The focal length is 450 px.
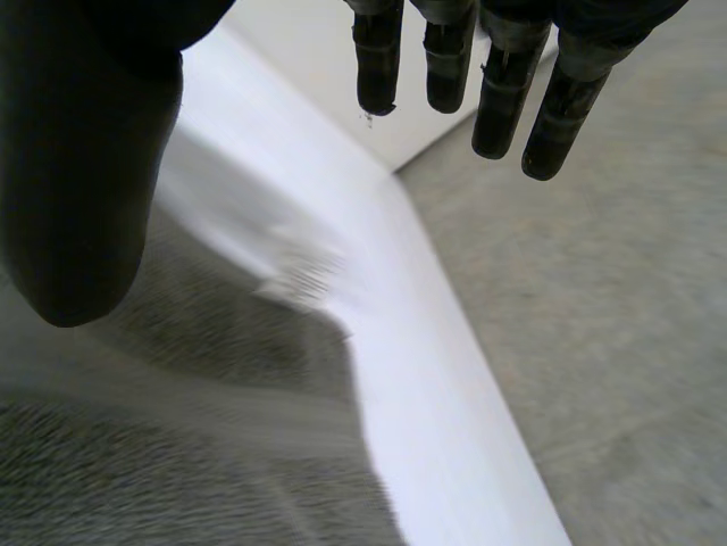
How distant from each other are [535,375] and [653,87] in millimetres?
459

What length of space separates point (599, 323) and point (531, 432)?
17.4 cm

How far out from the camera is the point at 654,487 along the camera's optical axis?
0.51 m

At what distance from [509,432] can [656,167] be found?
16.42 inches

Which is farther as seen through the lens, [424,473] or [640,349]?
[640,349]

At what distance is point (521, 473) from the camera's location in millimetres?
531

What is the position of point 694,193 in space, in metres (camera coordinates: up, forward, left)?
(0.099, 0.580, -0.438)

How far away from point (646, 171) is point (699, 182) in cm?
6.4

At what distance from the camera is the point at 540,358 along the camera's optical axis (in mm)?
631

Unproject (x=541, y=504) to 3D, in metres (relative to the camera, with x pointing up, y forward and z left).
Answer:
(-0.279, 0.526, -0.215)

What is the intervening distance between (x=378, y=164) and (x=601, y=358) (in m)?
0.49

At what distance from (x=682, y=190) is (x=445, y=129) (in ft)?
1.32

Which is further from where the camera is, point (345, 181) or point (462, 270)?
point (462, 270)

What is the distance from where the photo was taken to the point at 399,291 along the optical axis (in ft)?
1.76

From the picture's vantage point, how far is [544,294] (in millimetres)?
655

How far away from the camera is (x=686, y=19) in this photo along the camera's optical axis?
0.66 metres

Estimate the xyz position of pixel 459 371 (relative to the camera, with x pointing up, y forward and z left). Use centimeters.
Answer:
(-12.5, 54.9, -12.2)

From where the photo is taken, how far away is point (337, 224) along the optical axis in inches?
19.59

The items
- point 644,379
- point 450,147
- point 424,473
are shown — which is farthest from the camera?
point 450,147

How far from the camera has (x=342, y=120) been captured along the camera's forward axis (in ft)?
2.46

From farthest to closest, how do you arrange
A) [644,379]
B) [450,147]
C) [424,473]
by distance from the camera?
[450,147] > [644,379] > [424,473]

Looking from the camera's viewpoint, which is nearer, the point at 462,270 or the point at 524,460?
the point at 524,460

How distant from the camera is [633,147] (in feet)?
2.12
